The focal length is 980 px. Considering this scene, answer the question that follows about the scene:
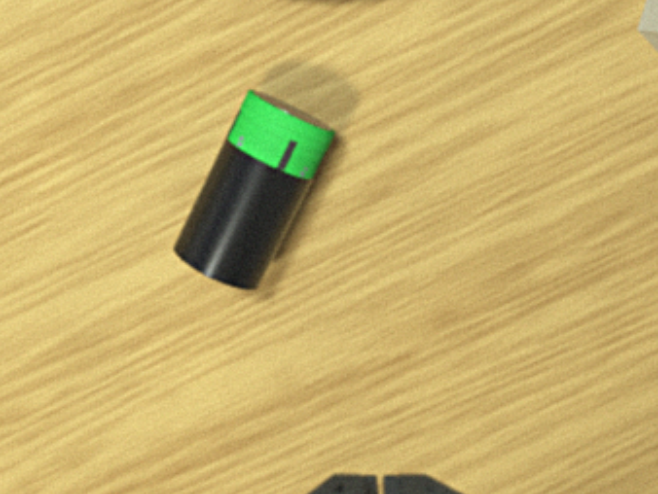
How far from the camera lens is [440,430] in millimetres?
380

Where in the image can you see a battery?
[254, 191]

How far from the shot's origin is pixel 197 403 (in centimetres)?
37.3

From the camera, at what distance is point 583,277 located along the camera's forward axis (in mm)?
368

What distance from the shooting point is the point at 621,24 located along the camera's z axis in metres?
0.345

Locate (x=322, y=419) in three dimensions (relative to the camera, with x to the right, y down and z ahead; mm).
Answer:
(-3, 65, 377)

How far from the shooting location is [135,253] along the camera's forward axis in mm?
357

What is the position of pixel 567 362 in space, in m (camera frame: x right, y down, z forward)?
(0.090, 0.043, 0.376)

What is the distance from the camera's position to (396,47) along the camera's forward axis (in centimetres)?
34.3

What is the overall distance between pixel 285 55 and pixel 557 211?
114 mm

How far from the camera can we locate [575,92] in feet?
1.149

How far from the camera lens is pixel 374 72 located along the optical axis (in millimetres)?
345
